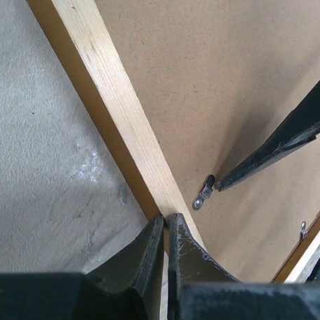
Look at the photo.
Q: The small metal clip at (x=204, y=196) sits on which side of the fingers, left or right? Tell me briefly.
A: The answer is right.
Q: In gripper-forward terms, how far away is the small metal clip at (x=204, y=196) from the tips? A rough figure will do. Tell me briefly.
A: 28mm.
